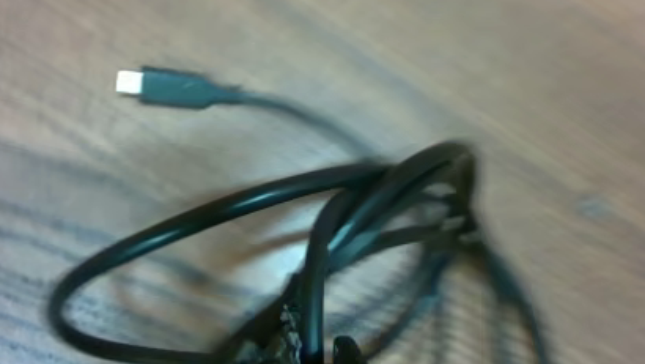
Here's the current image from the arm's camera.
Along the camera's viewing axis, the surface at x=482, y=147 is 21.5 cm out.
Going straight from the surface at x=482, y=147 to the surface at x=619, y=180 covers 7.1 cm.
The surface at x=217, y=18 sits 19.4 cm from the camera.
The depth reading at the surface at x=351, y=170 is 19.9 cm.
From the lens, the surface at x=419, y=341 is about 19.9 cm away.
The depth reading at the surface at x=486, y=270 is 20.9 cm.
